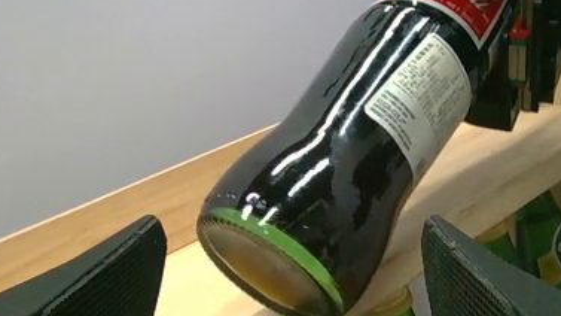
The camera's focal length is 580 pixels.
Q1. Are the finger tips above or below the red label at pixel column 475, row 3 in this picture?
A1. Below.

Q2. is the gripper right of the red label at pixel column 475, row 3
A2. no

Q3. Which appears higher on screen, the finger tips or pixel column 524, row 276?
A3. The finger tips.

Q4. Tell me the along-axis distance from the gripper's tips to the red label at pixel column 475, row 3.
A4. Roughly 12.2cm.

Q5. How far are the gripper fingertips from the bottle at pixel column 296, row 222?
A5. Roughly 3.8cm.

